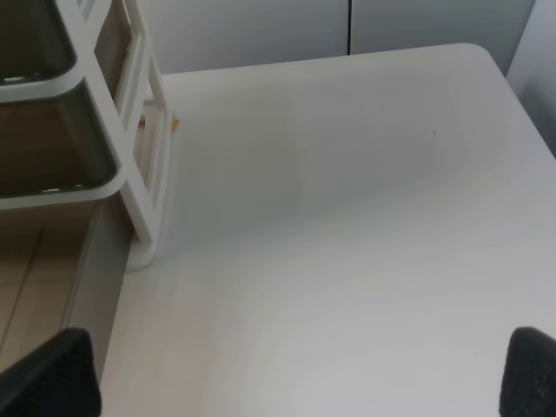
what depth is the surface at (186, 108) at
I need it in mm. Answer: Around 606 mm
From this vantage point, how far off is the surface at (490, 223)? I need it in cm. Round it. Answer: Around 47 cm
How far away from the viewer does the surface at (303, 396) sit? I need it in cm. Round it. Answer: Around 38 cm
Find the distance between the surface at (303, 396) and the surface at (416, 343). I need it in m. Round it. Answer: Around 0.09 m
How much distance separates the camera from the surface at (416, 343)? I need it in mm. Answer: Around 400 mm
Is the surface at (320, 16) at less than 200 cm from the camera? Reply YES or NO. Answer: YES
